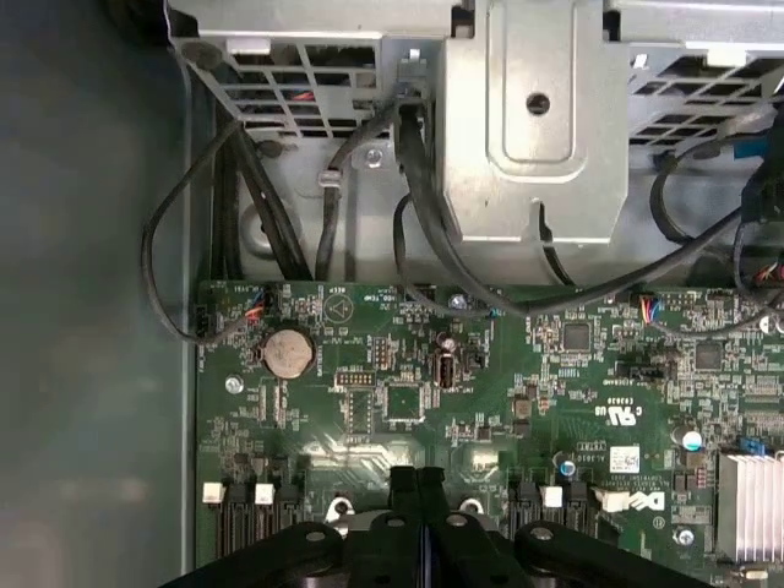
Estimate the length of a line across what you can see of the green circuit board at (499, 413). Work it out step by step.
Real size: about 23.6 cm
Edge pixels: (197, 368), (737, 449)
Apparent size = sqrt((737 - 197)^2 + (449 - 368)^2) = 546 px
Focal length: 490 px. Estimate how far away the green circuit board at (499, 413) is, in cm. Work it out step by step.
Distance = focal length * real size / apparent size = 490 * 23.6 / 546 = 21.2 cm
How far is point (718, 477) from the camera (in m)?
0.209
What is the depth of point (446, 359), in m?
0.196
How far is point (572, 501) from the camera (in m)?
0.193
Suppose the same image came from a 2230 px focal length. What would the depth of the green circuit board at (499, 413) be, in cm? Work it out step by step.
Distance = focal length * real size / apparent size = 2230 * 23.6 / 546 = 96.4 cm
